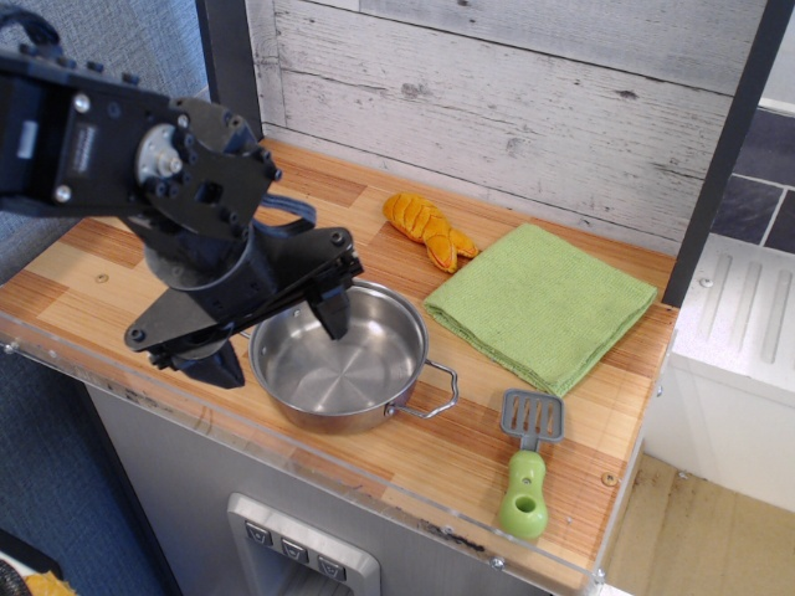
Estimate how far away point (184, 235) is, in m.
0.239
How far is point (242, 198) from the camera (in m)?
0.249
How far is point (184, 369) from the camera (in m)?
0.321
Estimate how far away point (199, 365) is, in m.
0.324
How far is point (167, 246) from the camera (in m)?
0.254
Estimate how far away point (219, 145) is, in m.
0.243
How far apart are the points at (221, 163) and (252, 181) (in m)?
0.022
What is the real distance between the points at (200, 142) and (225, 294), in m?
0.086
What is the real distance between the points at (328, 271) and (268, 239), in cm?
2.9
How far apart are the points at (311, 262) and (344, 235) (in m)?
0.018
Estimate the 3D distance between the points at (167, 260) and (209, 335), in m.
0.064
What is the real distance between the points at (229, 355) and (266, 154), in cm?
13.7
